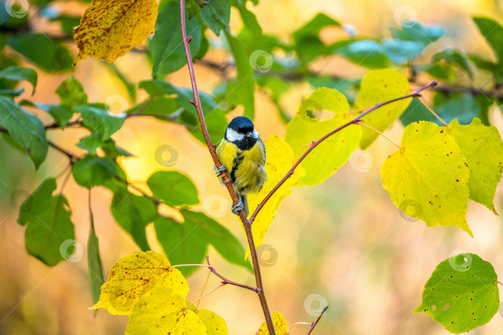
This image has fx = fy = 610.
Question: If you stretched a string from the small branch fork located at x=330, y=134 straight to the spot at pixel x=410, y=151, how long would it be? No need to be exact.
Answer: Approx. 9 centimeters.

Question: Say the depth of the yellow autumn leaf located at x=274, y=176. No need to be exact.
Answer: Approx. 55 centimeters.

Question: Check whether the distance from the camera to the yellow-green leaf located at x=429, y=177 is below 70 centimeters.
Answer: Yes.

